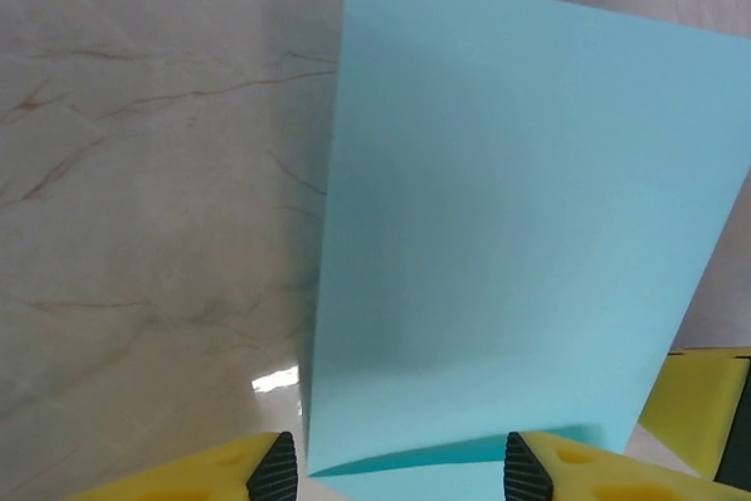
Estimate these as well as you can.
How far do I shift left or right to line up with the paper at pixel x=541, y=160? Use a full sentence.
The lateral shift required before the jaws line up with the paper at pixel x=541, y=160 is 30 mm right.
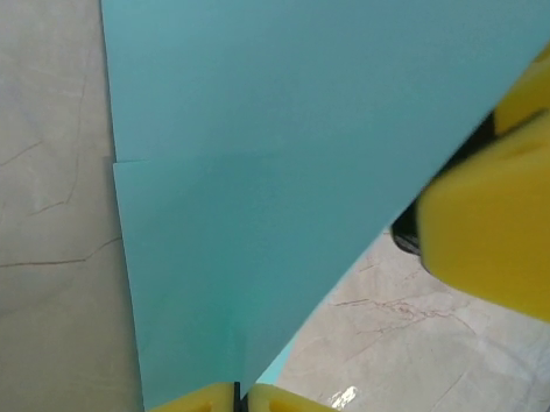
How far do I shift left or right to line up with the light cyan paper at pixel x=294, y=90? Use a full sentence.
The lateral shift required before the jaws line up with the light cyan paper at pixel x=294, y=90 is 13 mm right.
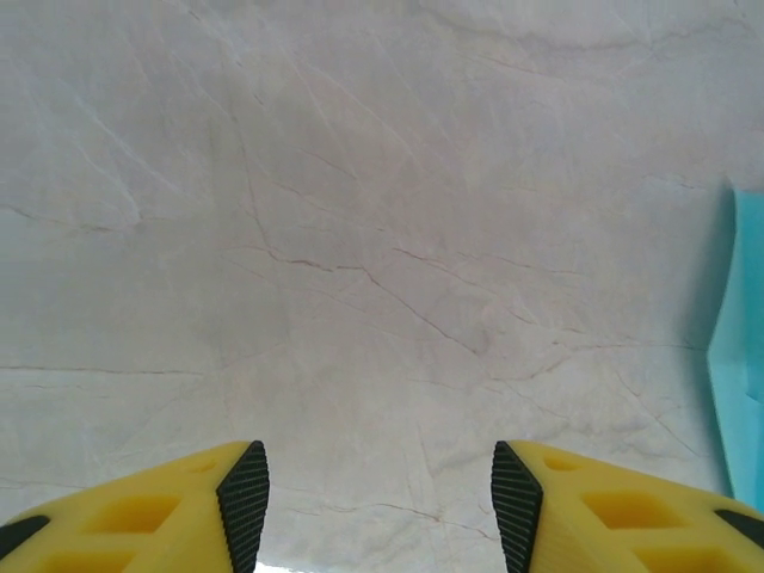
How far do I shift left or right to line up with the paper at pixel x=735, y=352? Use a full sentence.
The lateral shift required before the jaws line up with the paper at pixel x=735, y=352 is 180 mm right.
